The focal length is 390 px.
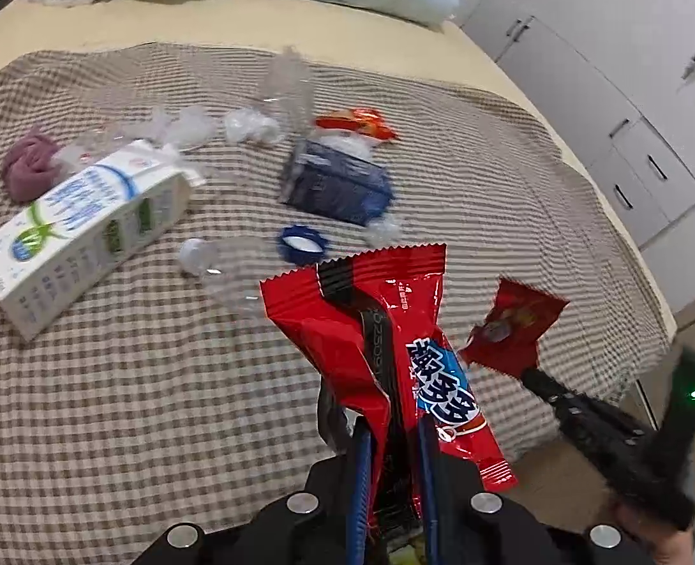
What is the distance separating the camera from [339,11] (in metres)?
1.046

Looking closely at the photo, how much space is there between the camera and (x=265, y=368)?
0.333 metres

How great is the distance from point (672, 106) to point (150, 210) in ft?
5.561

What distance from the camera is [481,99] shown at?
92.3 cm

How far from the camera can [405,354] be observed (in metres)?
0.137

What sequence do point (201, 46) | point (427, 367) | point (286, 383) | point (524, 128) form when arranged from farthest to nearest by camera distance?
point (524, 128)
point (201, 46)
point (286, 383)
point (427, 367)

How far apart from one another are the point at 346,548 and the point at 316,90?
71.8cm

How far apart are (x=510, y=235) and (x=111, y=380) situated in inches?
23.96

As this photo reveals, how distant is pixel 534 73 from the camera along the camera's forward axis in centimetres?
160.3

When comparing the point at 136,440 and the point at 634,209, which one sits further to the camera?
the point at 634,209

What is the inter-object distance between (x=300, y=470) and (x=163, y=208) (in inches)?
10.67

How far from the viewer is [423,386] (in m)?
0.137

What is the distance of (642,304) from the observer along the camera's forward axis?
27.94 inches

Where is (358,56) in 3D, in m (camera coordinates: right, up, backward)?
(0.013, 0.549, -0.843)

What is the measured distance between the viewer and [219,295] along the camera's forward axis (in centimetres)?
35.5

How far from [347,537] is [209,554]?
30 mm

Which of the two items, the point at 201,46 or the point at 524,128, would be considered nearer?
the point at 201,46

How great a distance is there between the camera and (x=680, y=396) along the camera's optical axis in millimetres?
169

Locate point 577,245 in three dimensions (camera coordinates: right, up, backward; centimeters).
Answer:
(47.1, 8.9, -71.6)

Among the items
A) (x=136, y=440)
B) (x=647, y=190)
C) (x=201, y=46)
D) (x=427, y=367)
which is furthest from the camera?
(x=647, y=190)

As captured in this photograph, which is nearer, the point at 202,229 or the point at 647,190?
the point at 202,229

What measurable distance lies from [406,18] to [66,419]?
1.516 metres

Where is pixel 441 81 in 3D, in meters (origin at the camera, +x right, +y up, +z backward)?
(0.224, 0.525, -0.903)
